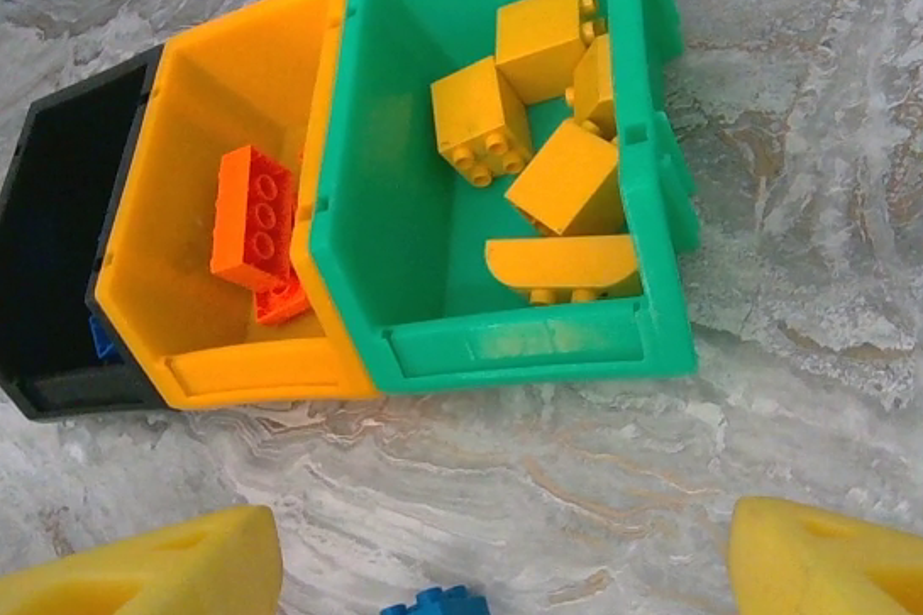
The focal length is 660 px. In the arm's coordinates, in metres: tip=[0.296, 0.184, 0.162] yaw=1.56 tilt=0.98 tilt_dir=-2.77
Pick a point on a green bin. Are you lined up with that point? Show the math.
Green bin: pixel (529, 353)
Where the gripper would land, going straight down: (726, 563)
Offset right in the picture: about -0.047 m
Offset up in the picture: about 0.065 m
Picture right, in the arm's axes = (cos(yaw), sin(yaw)) = (cos(1.56), sin(1.56)) = (0.011, 1.000)
Picture up, in the arm's axes = (-sin(yaw), cos(yaw)) = (-1.000, 0.011)
Move = offset right * picture right + offset up * picture up = -0.047 * (0.011, 1.000) + 0.065 * (-1.000, 0.011) = (-0.066, -0.046) m
New position = tip + move = (0.296, 0.184) + (-0.066, -0.046) = (0.230, 0.138) m
Distance to move = sqrt((-0.066)^2 + (-0.046)^2) = 0.080 m
Lined up (within 0.02 m)? 0.080 >= 0.02, so no
